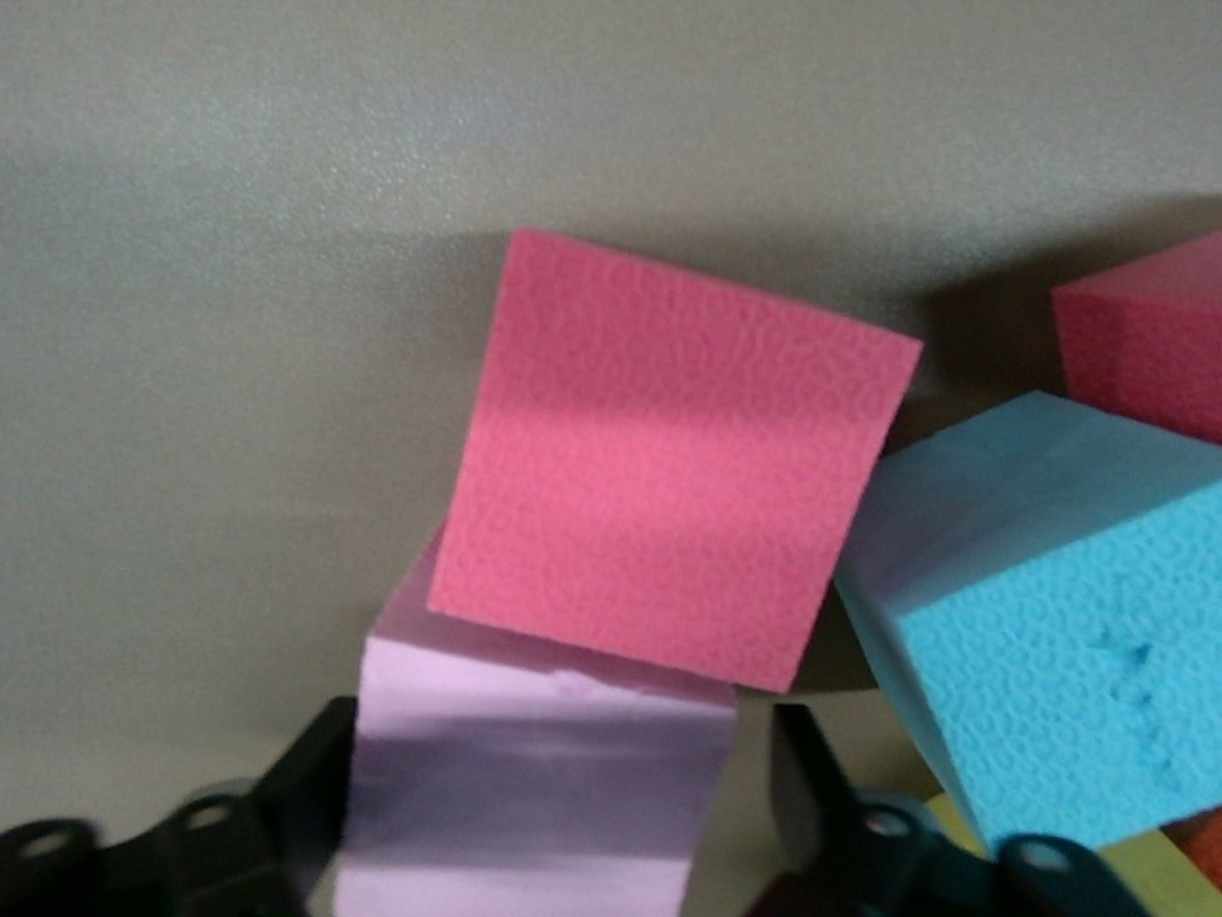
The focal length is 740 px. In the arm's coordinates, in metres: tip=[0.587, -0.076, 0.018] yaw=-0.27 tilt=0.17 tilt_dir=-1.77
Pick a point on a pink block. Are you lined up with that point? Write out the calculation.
Pink block: pixel (669, 469)
Going straight down, the gripper lands at: (570, 746)
Error right in the picture: about 0.018 m
Error up in the picture: about 0.074 m
Picture right, in the arm's axes = (cos(yaw), sin(yaw)) = (cos(-0.27), sin(-0.27)) = (0.964, -0.267)
Picture up, in the arm's axes = (-sin(yaw), cos(yaw)) = (0.267, 0.964)
Move = error right * picture right + error up * picture up = 0.018 * (0.964, -0.267) + 0.074 * (0.267, 0.964) = (0.037, 0.067) m
New position = tip + move = (0.587, -0.076) + (0.037, 0.067) = (0.624, -0.009) m
Length of the move = sqrt(0.037^2 + 0.067^2) = 0.077 m
Lined up (within 0.02 m)? 0.077 >= 0.02, so no
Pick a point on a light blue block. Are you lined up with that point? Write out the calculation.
Light blue block: pixel (1041, 593)
Going straight down, the gripper lands at: (570, 746)
Error right in the picture: about 0.077 m
Error up in the picture: about 0.053 m
Picture right, in the arm's axes = (cos(yaw), sin(yaw)) = (cos(-0.27), sin(-0.27)) = (0.964, -0.267)
Picture up, in the arm's axes = (-sin(yaw), cos(yaw)) = (0.267, 0.964)
Move = error right * picture right + error up * picture up = 0.077 * (0.964, -0.267) + 0.053 * (0.267, 0.964) = (0.088, 0.031) m
New position = tip + move = (0.587, -0.076) + (0.088, 0.031) = (0.675, -0.045) m
Length of the move = sqrt(0.088^2 + 0.031^2) = 0.093 m
Lined up (within 0.02 m)? 0.093 >= 0.02, so no
